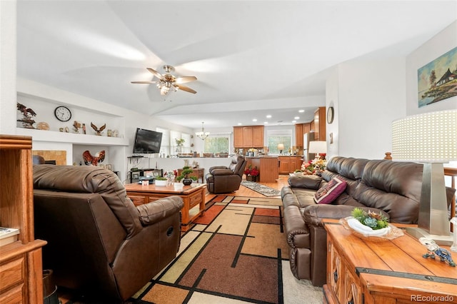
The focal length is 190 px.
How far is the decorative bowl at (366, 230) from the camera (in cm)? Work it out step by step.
Endpoints: (339, 222), (404, 234)
Physical size ≈ 33.8 cm
Apparent size = sqrt((404 - 339)^2 + (234 - 222)^2) = 66 px
Depth = focal length * physical size / apparent size = 190 * 33.8 / 66 = 97.3 cm
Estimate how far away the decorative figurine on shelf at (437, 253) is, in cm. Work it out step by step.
Endpoints: (418, 239), (455, 266)
Physical size ≈ 18.9 cm
Apparent size = sqrt((455 - 418)^2 + (266 - 239)^2) = 46 px
Depth = focal length * physical size / apparent size = 190 * 18.9 / 46 = 78.1 cm
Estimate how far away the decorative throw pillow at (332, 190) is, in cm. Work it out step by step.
Endpoints: (316, 203), (343, 178)
Physical size ≈ 41.9 cm
Apparent size = sqrt((343 - 316)^2 + (203 - 178)^2) = 37 px
Depth = focal length * physical size / apparent size = 190 * 41.9 / 37 = 215.2 cm
